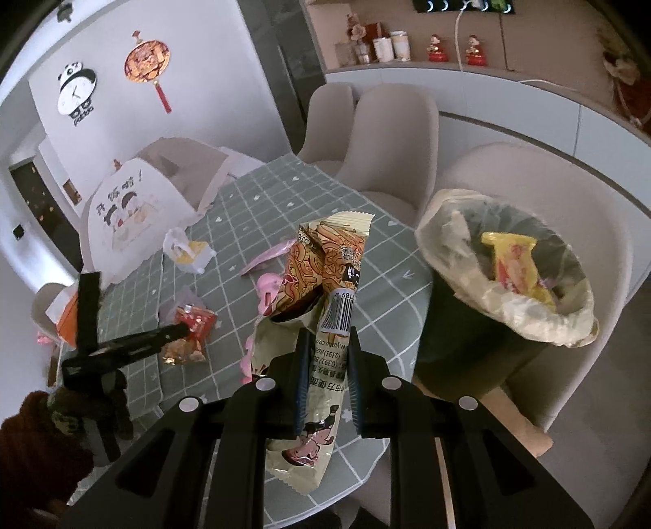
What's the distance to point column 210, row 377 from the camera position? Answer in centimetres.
27
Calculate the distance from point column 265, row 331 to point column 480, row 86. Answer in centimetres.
93
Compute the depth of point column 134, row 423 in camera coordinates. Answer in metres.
0.23
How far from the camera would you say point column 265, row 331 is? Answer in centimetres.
12
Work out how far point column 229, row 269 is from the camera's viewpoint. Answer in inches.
16
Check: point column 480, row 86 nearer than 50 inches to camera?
Yes
